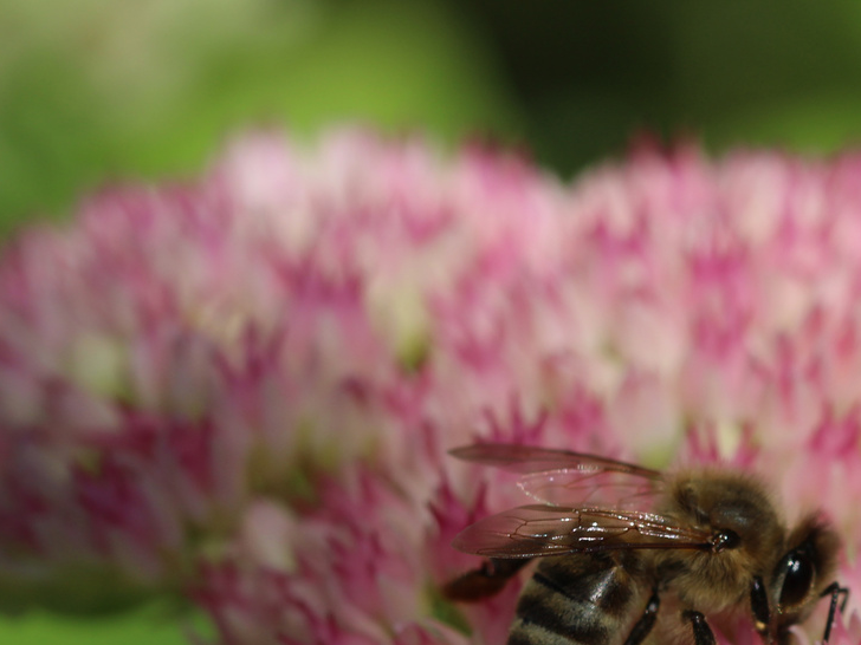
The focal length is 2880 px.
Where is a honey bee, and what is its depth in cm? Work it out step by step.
Position in the image: (633, 571)
Edge pixels: (445, 590), (836, 555)
Span in the image = sqrt((836 - 445)^2 + (590 - 555)^2) = 393 px
True span: about 1.4 cm
Distance = focal length * true span / span in the image = 2880 * 1.4 / 393 = 10.3 cm
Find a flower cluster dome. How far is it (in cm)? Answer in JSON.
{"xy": [648, 349], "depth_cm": 11.2}
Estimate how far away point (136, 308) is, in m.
0.117
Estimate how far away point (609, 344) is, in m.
0.114
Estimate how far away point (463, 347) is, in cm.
11.1
